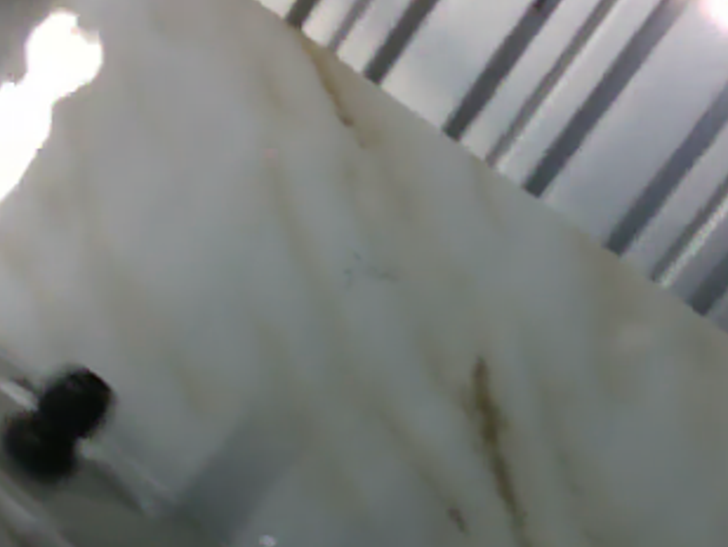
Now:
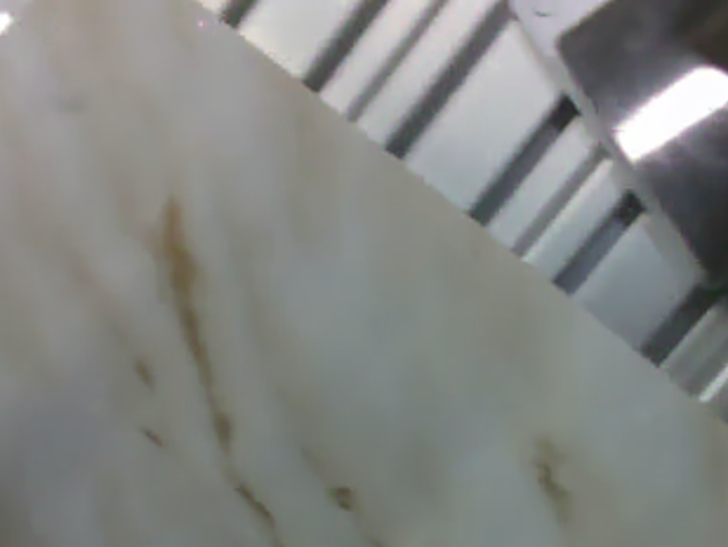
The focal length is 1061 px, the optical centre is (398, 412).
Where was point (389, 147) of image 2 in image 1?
[692, 302]
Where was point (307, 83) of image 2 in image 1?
[608, 246]
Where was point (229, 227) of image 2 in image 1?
[536, 381]
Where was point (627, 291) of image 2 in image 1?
out of view
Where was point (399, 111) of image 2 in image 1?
[702, 271]
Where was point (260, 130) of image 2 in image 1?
[564, 290]
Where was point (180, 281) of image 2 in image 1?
[489, 432]
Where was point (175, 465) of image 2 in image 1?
out of view
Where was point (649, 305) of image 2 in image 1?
out of view
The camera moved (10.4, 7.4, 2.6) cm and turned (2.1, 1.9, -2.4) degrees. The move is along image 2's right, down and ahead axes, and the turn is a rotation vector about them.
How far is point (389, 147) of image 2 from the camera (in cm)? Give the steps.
Match in image 1: (692, 302)
Lens distortion: small
Without the rotation = (692, 302) rotated by (-2.1, -1.9, 2.4) degrees = (657, 353)
Disparity in x = 657 - 389 = 268 px
Pixels from centre = 657 - 398 = 259 px
Depth = (focal length * move right - pixels from centre * move ahead) / disparity = (1061 * 10.4 - 259 * 2.6) / 268 = (11034.4 - 673.4) / 268 = 10361 / 268 = 38.7 cm
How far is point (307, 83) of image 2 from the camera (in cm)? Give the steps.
Match in image 1: (608, 246)
Lens distortion: small
Without the rotation = (608, 246) rotated by (-2.1, -1.9, 2.4) degrees = (577, 295)
Disparity in x = 577 - 307 = 270 px
Pixels from centre = 577 - 398 = 179 px
Depth = (focal length * move right - pixels from centre * move ahead) / disparity = (1061 * 10.4 - 179 * 2.6) / 270 = (11034.4 - 465.4) / 270 = 10569 / 270 = 39.1 cm
